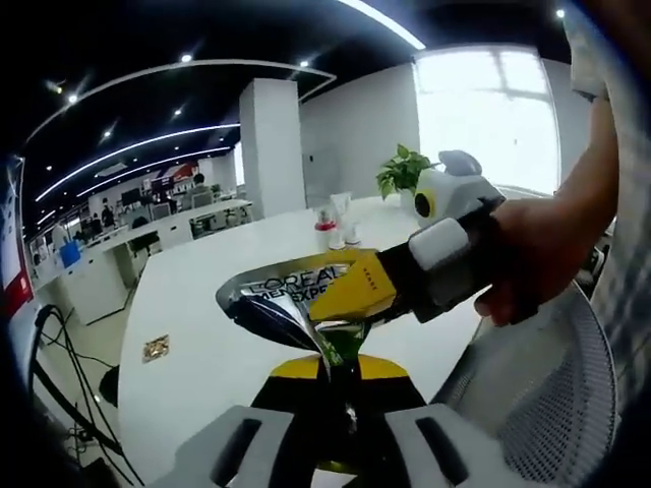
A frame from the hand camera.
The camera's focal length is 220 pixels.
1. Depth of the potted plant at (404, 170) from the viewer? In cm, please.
The camera is 103.9 cm from the potted plant at (404, 170).
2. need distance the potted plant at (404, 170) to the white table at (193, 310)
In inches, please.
Estimated: 43.5 in.
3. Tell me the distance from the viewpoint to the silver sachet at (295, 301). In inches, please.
The camera is 5.0 in from the silver sachet at (295, 301).
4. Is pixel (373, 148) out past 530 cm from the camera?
Nope
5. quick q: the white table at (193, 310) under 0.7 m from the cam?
Yep
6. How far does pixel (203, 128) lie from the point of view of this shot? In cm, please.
Depth: 362.8 cm.
